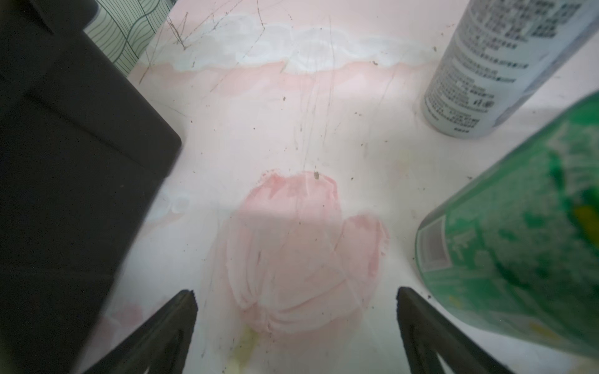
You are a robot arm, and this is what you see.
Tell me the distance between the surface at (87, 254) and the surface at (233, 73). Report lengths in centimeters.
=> 19.6 centimeters
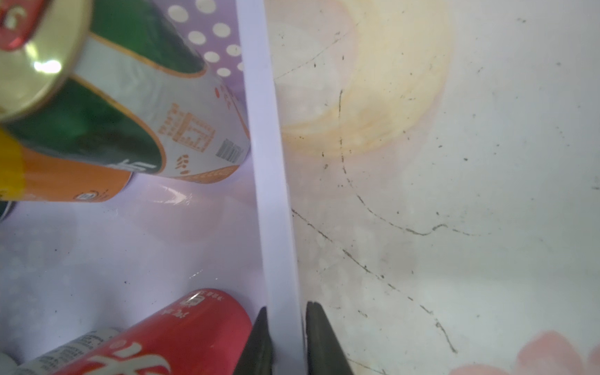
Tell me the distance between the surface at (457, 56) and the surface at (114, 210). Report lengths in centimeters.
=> 27.1 centimeters
